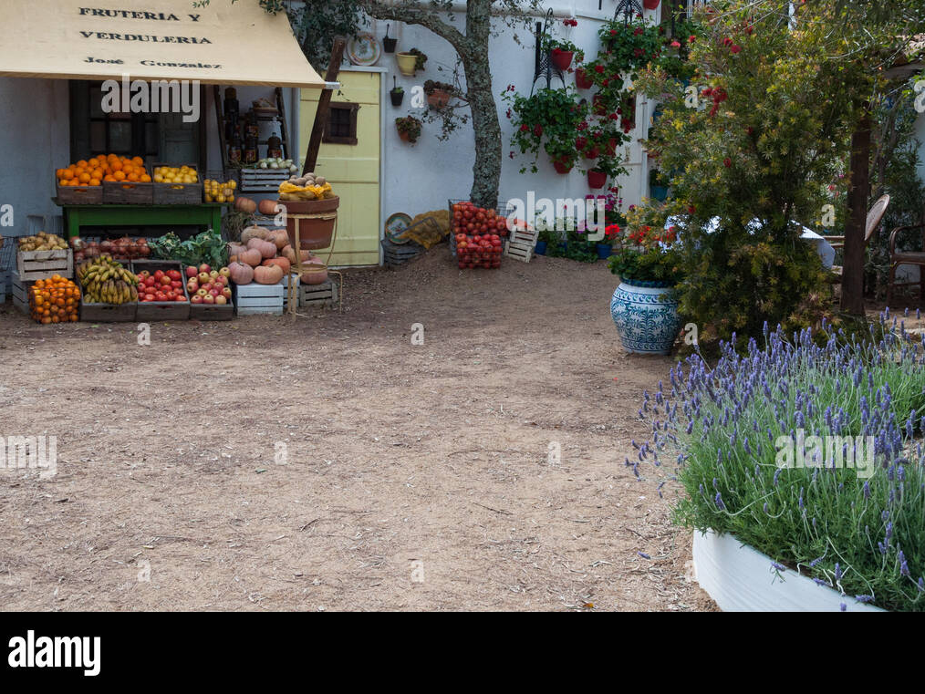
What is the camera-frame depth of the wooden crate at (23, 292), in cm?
860.2
